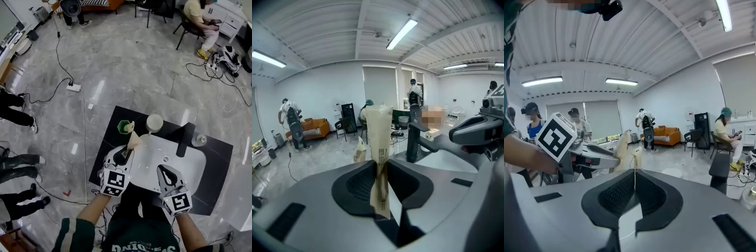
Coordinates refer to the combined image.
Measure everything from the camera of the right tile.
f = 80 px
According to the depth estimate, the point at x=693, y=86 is 2.05 m from the camera.
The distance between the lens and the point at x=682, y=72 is 2.22 m.
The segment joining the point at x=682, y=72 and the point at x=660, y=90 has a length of 1.12 m.
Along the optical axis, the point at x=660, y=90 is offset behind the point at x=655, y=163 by 1.28 m.
